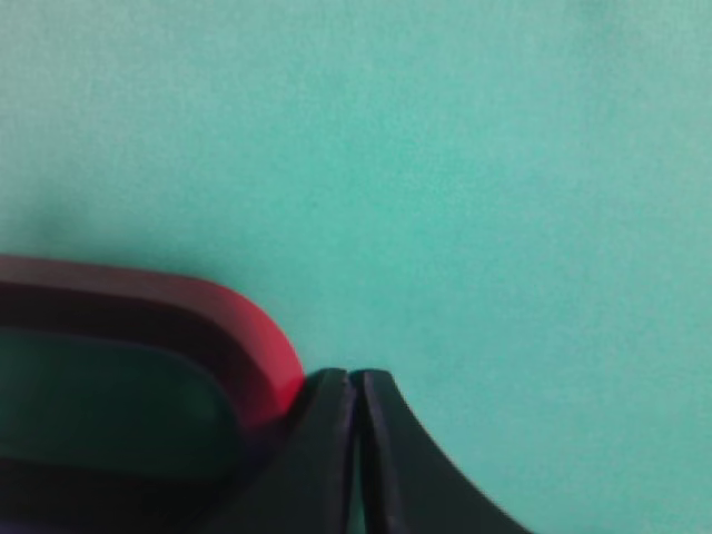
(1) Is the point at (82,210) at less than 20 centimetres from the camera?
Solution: Yep
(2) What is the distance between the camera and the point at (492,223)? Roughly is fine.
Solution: 12 centimetres from the camera.
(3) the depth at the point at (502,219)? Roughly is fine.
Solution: It's 12 centimetres away.
